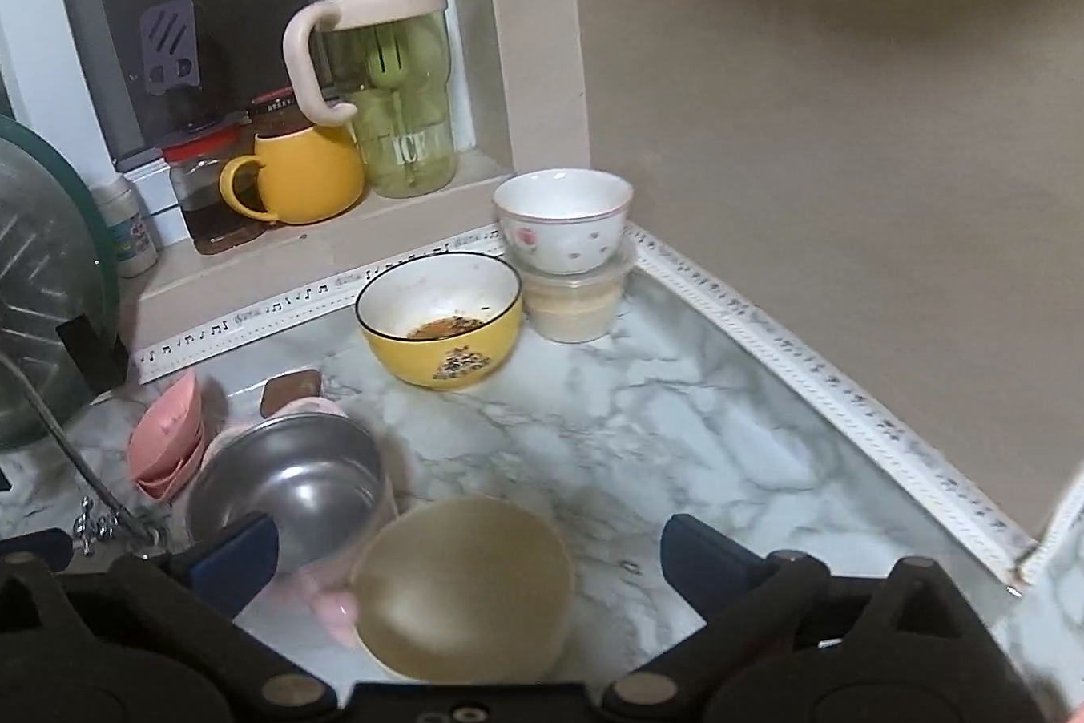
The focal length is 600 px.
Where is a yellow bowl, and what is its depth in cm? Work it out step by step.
Location: (424, 291)
Edges: (358, 321), (521, 321)
Apparent size = 521 - 358 = 163 px
Physical size ~ 12.8 cm
Depth = focal length * physical size / apparent size = 600 * 12.8 / 163 = 47.1 cm
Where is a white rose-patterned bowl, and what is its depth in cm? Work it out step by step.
Location: (562, 222)
Edges: (499, 221), (626, 221)
Apparent size = 626 - 499 = 127 px
Physical size ~ 9.6 cm
Depth = focal length * physical size / apparent size = 600 * 9.6 / 127 = 45.4 cm
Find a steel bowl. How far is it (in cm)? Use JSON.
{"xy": [312, 471], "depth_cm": 37.8}
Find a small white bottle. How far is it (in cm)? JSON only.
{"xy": [116, 200], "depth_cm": 43.8}
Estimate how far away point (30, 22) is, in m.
0.34
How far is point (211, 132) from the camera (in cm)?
41.9
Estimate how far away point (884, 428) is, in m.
0.30
